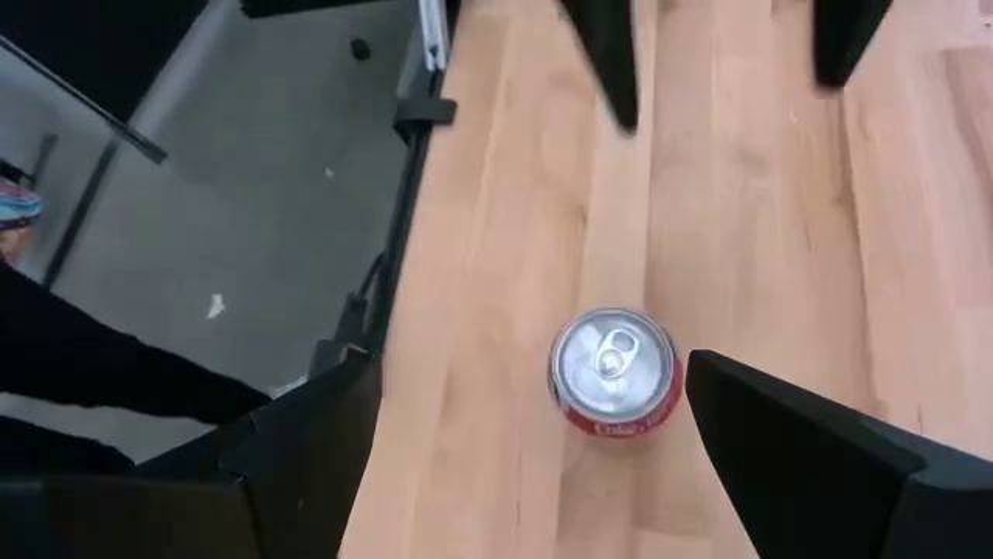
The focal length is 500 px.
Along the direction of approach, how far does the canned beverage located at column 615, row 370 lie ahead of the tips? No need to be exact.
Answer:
The canned beverage located at column 615, row 370 is 10 cm ahead.
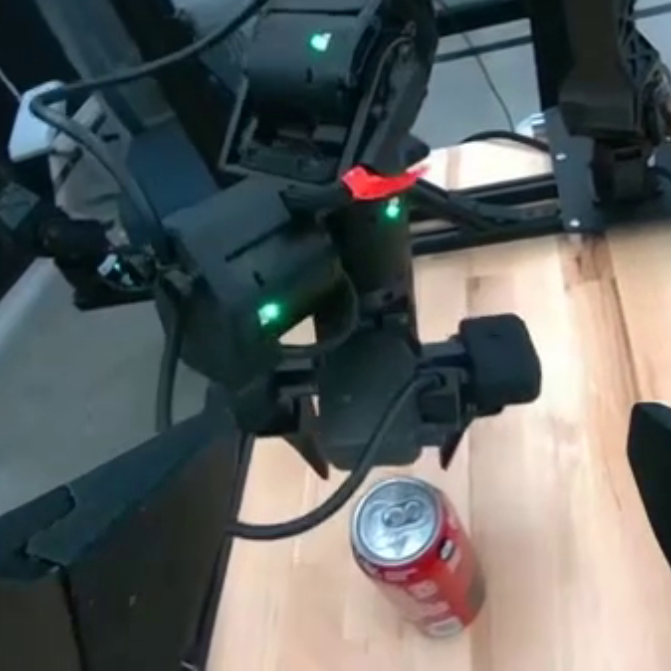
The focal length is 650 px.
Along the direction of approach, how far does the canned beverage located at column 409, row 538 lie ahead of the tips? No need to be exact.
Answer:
The canned beverage located at column 409, row 538 is 20 cm ahead.
